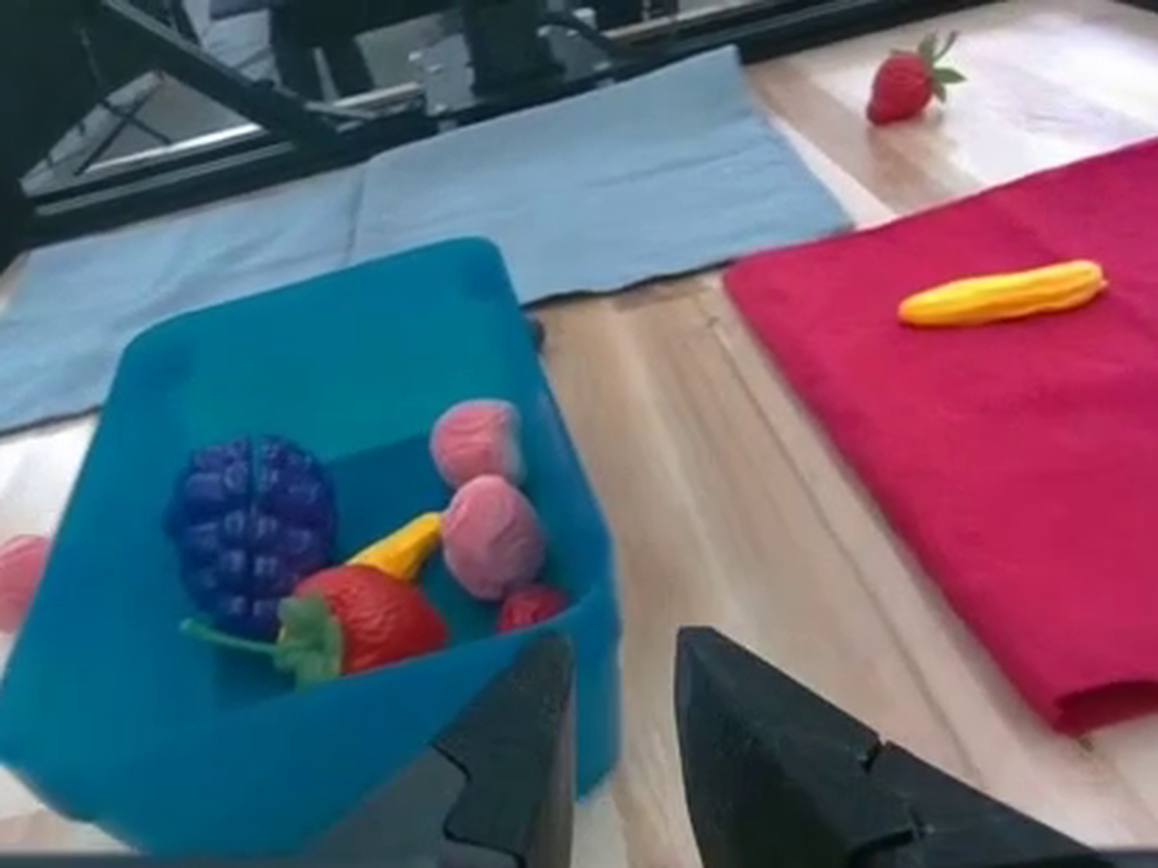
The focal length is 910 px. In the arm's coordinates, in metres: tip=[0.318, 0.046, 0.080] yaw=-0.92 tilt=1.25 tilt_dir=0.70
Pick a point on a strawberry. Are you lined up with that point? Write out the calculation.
Strawberry: pixel (354, 619)
Where the gripper would land, going straight down: below the image
Offset right in the image ≈ -0.066 m
Offset up in the image ≈ 0.079 m
Image right, in the arm's axes = (cos(yaw), sin(yaw)) = (cos(-0.92), sin(-0.92)) = (0.606, -0.796)
Image up, in the arm's axes = (-sin(yaw), cos(yaw)) = (0.796, 0.606)
Move = offset right × image right + offset up × image up = -0.066 × (0.606, -0.796) + 0.079 × (0.796, 0.606) = (0.023, 0.100) m
New position = tip + move = (0.318, 0.046) + (0.023, 0.100) = (0.341, 0.146) m
Length of the move = √(0.023² + 0.100²) = 0.103 m
Lined up (within 0.02 m)? 0.103 ≥ 0.02, so no
